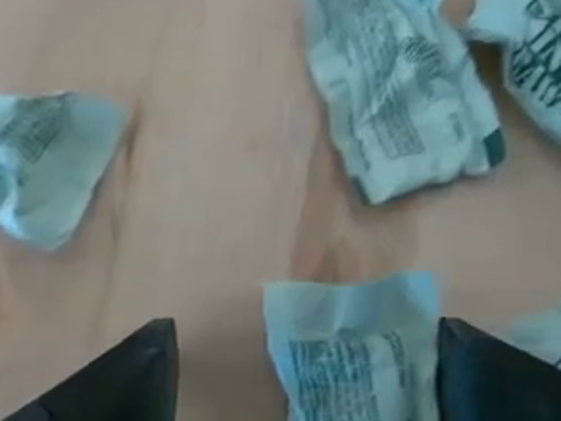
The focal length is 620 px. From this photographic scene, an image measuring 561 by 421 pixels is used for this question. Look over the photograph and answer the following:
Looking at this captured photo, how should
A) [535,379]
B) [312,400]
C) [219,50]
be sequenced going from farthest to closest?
[219,50]
[312,400]
[535,379]

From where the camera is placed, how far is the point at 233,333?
0.364 ft

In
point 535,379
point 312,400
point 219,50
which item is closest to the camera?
point 535,379

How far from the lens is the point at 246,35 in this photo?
13.0cm

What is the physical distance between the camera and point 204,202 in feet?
0.390

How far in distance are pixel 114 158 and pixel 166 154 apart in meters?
0.010

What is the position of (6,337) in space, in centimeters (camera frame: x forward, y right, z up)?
(11.1, -5.0, -2.3)

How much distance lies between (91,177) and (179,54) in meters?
0.032

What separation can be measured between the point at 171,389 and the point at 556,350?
0.065m

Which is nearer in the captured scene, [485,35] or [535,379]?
[535,379]

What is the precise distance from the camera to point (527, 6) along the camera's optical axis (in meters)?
0.122

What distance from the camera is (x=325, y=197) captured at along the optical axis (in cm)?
11.9

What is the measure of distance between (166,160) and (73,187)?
18 mm

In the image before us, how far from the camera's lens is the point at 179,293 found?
0.113 m

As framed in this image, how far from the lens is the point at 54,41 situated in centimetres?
13.0

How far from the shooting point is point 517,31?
12.0 cm

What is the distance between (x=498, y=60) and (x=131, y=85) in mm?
74

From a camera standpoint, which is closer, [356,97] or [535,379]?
[535,379]

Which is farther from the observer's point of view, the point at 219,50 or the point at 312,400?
the point at 219,50

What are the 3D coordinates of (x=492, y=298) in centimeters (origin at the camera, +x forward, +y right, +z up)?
(11.3, 3.8, -1.6)

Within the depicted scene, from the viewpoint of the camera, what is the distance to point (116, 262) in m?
0.115

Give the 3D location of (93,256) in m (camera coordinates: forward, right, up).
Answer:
(0.116, -0.035, -0.009)
